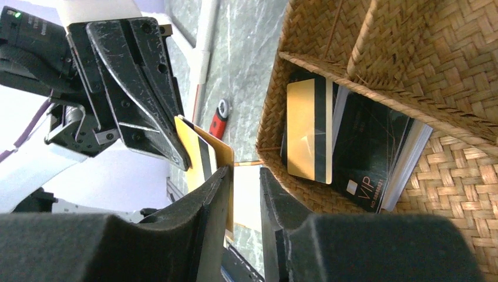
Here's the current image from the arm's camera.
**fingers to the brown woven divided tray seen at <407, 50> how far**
about 14 cm

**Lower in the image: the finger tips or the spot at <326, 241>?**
the spot at <326, 241>

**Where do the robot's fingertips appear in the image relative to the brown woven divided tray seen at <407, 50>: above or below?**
below

